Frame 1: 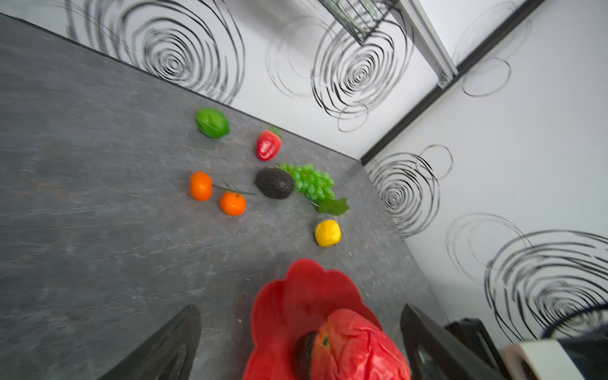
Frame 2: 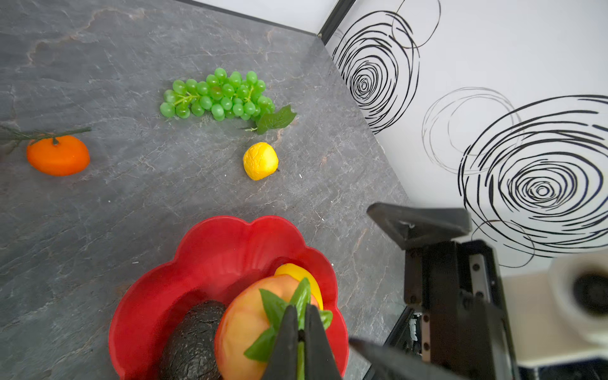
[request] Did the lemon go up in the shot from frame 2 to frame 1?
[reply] No.
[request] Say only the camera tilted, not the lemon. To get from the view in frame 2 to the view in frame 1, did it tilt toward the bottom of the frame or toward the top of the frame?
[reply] Toward the top of the frame.
